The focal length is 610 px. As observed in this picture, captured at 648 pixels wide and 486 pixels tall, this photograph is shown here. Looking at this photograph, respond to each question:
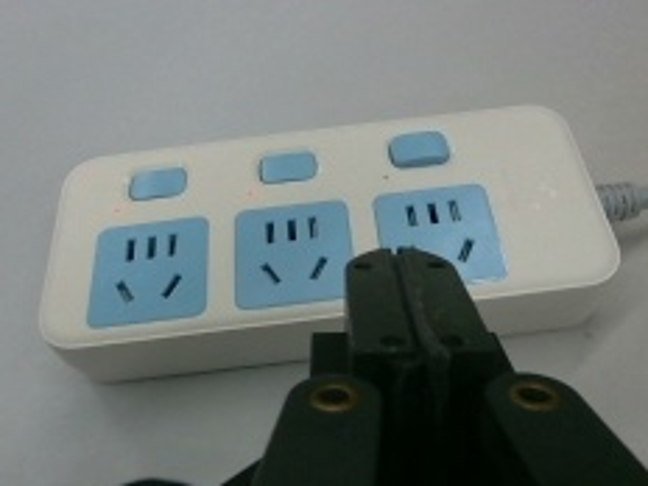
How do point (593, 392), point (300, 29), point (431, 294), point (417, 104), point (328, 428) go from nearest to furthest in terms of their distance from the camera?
1. point (328, 428)
2. point (431, 294)
3. point (593, 392)
4. point (417, 104)
5. point (300, 29)

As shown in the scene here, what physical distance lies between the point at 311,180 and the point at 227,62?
10.7cm

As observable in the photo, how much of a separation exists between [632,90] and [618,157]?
0.038 metres

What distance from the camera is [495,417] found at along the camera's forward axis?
0.223 feet

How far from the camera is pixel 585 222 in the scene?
18.0cm

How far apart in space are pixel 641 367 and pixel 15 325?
204 millimetres

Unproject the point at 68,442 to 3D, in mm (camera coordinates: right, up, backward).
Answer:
(-77, -60, -184)

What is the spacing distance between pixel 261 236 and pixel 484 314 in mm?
70

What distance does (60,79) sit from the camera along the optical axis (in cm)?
27.9

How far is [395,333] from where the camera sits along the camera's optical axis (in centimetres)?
8.5

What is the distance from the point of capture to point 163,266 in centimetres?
18.1

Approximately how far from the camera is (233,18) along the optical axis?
29.3 centimetres

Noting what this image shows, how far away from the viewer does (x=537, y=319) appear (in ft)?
0.597

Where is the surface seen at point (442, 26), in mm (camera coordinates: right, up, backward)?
(54, 99, -276)

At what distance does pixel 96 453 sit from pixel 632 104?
233 mm

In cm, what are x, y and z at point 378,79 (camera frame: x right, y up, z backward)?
(2.3, 7.0, -26.0)

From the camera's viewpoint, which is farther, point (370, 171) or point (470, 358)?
point (370, 171)

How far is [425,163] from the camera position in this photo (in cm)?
19.4

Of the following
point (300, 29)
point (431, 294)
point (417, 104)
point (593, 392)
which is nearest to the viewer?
point (431, 294)

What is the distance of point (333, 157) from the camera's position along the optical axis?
199 mm

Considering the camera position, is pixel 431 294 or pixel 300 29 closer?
pixel 431 294

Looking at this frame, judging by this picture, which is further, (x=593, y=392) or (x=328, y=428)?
(x=593, y=392)

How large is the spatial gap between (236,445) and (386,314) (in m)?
0.106
